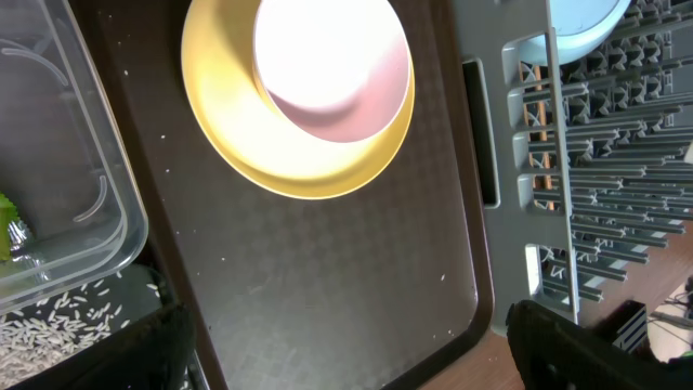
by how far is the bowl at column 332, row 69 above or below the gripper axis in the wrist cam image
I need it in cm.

up by 3.8 centimetres

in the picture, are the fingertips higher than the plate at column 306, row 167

no

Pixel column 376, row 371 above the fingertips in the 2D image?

no

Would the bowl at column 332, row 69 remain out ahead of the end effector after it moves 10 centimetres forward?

yes

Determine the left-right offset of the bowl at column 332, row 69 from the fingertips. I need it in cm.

left by 1.3 centimetres

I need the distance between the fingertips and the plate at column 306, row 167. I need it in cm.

roughly 20.0 centimetres

